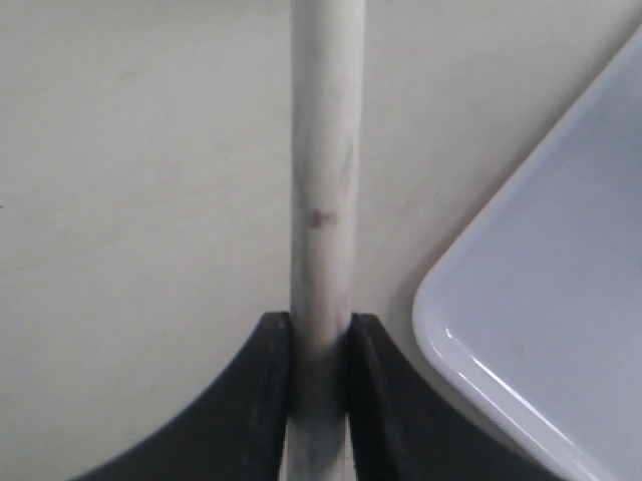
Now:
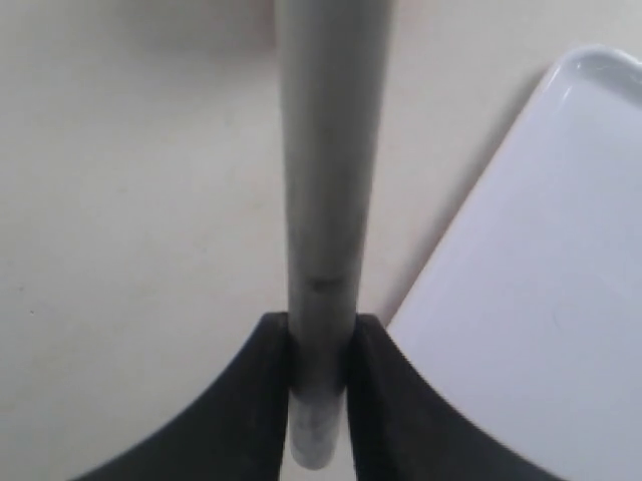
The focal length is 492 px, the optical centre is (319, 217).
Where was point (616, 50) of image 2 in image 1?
out of view
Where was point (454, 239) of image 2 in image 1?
[528, 181]
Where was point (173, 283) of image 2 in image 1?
[181, 194]
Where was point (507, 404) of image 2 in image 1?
[567, 378]
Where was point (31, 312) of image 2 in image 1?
[0, 209]
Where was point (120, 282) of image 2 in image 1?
[116, 185]
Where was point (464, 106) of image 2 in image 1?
[558, 24]
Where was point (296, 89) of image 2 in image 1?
moved
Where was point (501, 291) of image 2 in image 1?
[576, 247]
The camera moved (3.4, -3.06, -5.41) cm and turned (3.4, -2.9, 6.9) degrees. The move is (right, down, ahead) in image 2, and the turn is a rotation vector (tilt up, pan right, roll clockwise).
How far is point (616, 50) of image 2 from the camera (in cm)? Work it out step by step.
In image 1: out of view, so can't triangulate
Depth ≈ 30.5 cm
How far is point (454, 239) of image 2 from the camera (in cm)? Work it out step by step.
In image 1: (528, 181)
Lens distortion: small
Without the rotation = (528, 181) rotated by (-3.4, 2.9, -6.9) degrees = (553, 183)
Disparity in x = 553 - 454 = 99 px
Pixels from centre = 553 - 319 = 234 px
Depth = (focal length × move right - pixels from centre × move ahead) / disparity = (492 × 3.4 - 234 × (-5.41)) / 99 = (1672.8 - (-1265.94)) / 99 = 2938.74 / 99 = 29.7 cm
